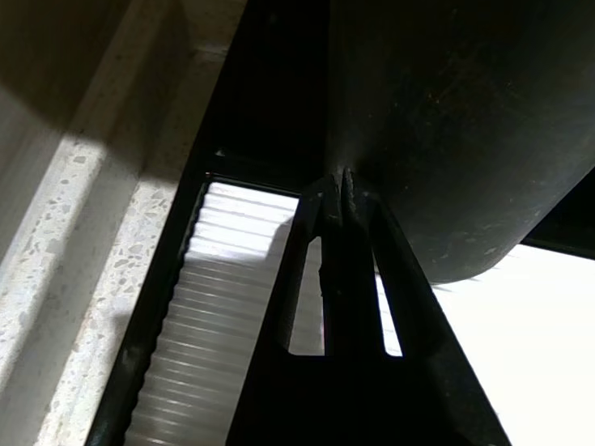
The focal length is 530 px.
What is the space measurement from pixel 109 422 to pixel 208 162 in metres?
0.084

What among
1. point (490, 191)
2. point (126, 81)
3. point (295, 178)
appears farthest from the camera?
point (126, 81)

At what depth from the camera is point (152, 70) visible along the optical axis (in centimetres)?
23.2

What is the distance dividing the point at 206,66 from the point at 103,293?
0.123m

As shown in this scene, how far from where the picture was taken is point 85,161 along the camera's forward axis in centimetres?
20.3

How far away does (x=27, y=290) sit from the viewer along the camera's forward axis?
7.22 inches

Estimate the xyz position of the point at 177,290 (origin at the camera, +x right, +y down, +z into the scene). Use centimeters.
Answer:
(-3.6, 2.0, 15.8)

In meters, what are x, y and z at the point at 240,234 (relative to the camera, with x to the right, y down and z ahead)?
(-0.018, 0.004, 0.166)

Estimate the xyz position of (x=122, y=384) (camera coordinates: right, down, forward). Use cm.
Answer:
(-4.8, 4.5, 14.5)

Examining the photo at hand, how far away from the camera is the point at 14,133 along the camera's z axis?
17.8cm

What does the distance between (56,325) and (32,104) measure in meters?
0.081

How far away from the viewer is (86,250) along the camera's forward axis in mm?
205

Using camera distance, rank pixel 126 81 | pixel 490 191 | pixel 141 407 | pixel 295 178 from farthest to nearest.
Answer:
1. pixel 126 81
2. pixel 295 178
3. pixel 141 407
4. pixel 490 191

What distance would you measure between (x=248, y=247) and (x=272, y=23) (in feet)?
0.308

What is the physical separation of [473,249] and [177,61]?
0.175 m

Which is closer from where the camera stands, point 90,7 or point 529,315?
point 529,315

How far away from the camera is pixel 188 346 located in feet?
0.494

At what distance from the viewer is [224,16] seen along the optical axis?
0.807 ft

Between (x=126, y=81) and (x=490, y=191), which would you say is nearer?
(x=490, y=191)

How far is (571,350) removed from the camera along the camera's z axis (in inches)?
5.97

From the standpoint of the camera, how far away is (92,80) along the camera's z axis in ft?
0.713

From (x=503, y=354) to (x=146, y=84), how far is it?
0.177 metres

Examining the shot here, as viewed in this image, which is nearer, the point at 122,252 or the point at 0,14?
the point at 0,14
